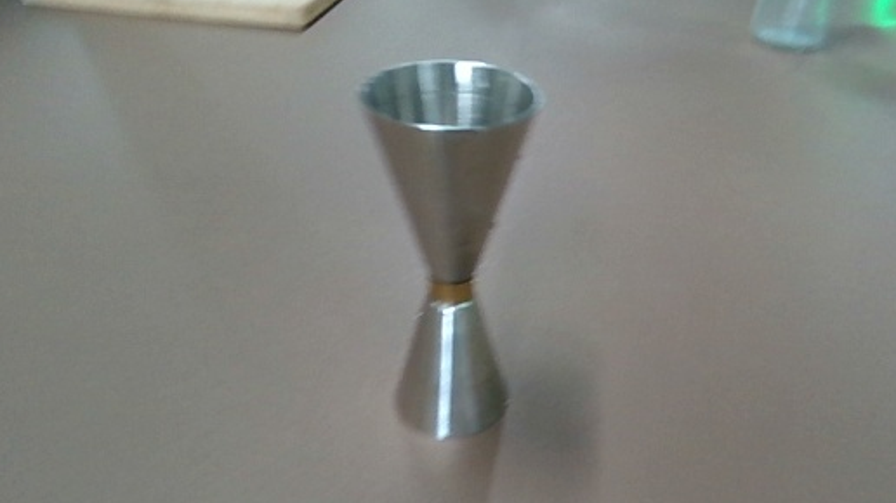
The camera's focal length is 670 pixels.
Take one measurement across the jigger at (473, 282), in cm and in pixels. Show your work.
True size ~ 12.1 cm
Edge pixels: (447, 62), (491, 423)
Size in pixels = sqrt((491 - 447)**2 + (423 - 62)**2) = 364 px
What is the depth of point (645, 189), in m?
0.393
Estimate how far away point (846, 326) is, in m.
0.303
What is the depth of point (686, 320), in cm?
29.7
